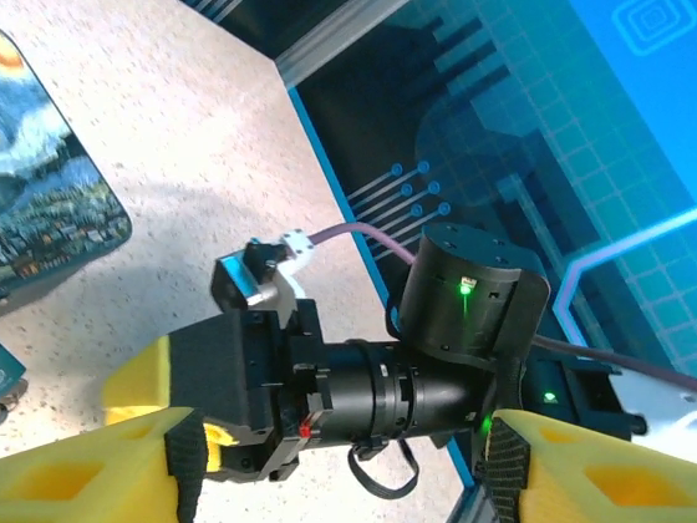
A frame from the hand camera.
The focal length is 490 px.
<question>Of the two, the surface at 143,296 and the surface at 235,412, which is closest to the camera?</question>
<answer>the surface at 235,412</answer>
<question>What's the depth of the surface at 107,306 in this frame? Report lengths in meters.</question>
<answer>0.309 meters</answer>
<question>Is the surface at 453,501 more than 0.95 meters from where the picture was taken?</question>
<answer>nope</answer>
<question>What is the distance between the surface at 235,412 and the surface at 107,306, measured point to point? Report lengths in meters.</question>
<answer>0.155 meters</answer>
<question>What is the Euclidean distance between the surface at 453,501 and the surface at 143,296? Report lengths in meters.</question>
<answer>0.468 meters</answer>
